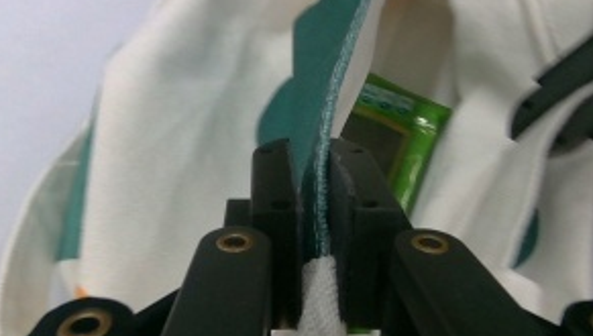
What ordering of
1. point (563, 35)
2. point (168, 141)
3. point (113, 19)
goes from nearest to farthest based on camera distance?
point (168, 141) < point (563, 35) < point (113, 19)

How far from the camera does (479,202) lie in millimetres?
202

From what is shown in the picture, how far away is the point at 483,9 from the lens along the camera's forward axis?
0.734 ft

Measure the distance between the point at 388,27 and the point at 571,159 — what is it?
0.433 ft

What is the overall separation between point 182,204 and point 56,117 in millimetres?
134

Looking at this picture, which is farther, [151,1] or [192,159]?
[151,1]

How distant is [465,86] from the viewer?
24.1 centimetres

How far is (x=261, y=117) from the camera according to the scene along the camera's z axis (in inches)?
8.79

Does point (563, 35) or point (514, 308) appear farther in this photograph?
point (563, 35)

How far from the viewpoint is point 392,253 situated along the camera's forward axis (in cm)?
7.6

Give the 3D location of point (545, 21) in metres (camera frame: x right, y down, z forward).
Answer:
(0.112, -0.066, 0.208)

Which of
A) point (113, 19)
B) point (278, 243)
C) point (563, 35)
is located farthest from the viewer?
point (113, 19)

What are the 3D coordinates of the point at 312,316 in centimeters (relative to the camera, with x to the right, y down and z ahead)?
(0.3, 2.9, 8.5)

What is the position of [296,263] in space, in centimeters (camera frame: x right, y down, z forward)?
(0.0, 1.9, 8.6)

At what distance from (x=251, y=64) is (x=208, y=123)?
2.24 inches

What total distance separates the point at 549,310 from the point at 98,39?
29.4cm

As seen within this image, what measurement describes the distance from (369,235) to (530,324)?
3.1 centimetres

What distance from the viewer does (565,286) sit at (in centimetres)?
19.1

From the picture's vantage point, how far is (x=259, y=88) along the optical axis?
0.765 ft

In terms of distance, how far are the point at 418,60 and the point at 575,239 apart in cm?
13.2

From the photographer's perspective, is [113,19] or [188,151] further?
[113,19]

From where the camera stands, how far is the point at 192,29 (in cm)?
20.4

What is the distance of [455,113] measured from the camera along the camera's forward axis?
0.237 metres
